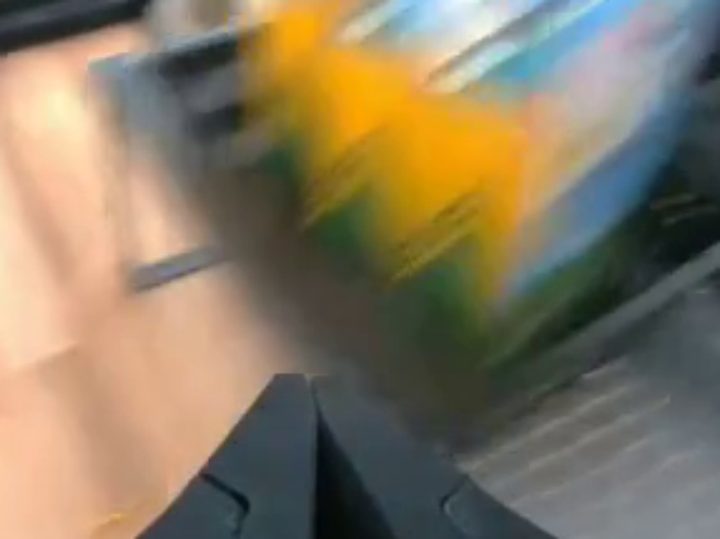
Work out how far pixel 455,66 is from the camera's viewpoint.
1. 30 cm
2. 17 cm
2
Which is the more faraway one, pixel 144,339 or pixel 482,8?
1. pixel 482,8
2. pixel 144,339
2
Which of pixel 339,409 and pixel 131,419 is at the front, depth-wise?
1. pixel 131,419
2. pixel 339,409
2
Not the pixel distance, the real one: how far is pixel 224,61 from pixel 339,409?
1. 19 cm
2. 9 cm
1
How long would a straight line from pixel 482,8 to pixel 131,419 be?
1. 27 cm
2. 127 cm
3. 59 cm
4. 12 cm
1
